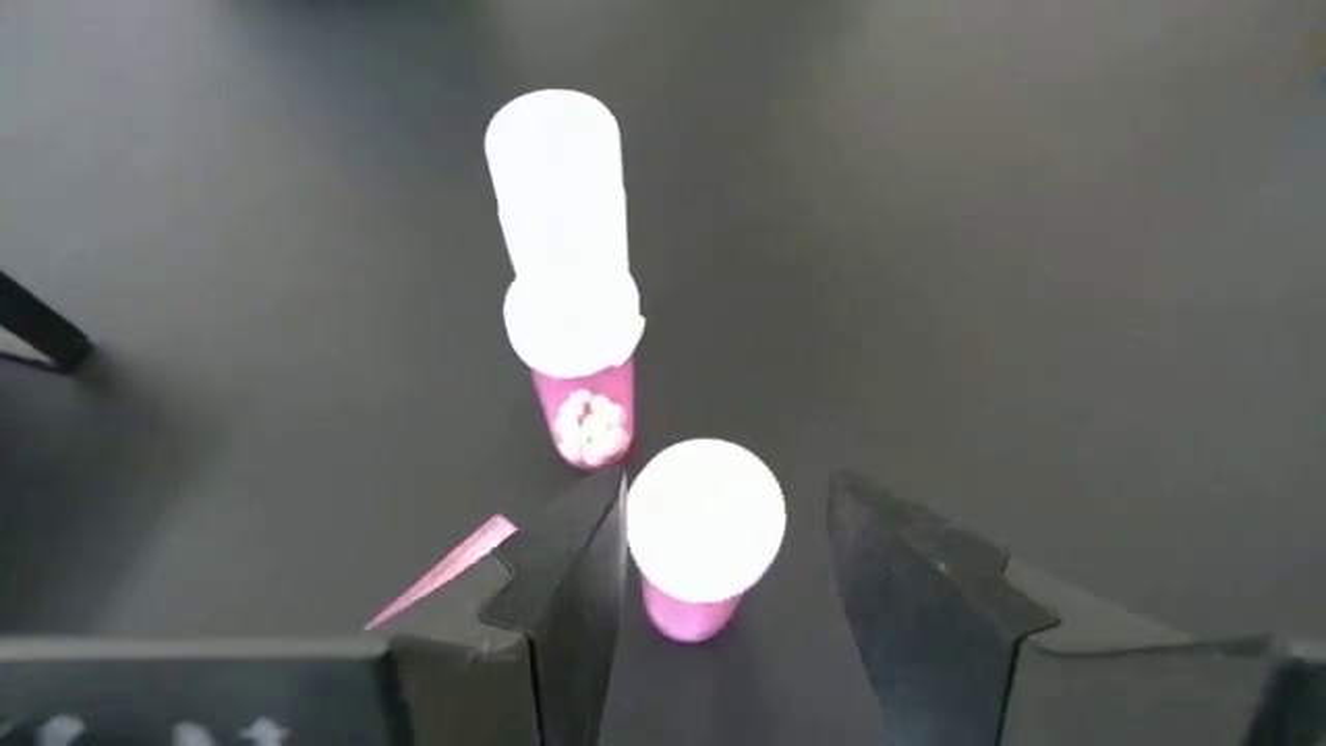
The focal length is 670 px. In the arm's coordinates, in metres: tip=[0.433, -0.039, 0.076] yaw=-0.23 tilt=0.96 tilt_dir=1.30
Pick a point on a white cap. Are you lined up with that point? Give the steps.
White cap: pixel (554, 135)
Spot straight below the gripper: (695, 609)
Error right in the picture ≈ -0.037 m
Error up in the picture ≈ 0.087 m
Picture right, in the arm's axes = (cos(yaw), sin(yaw)) = (cos(-0.23), sin(-0.23)) = (0.974, -0.228)
Picture up, in the arm's axes = (-sin(yaw), cos(yaw)) = (0.228, 0.974)
Move = error right × picture right + error up × picture up = -0.037 × (0.974, -0.228) + 0.087 × (0.228, 0.974) = (-0.016, 0.093) m
Goal = tip + move = (0.433, -0.039) + (-0.016, 0.093) = (0.417, 0.054) m
Length of the move = √((-0.016)² + 0.093²) = 0.094 m
Lined up (within 0.02 m)? 0.094 ≥ 0.02, so no
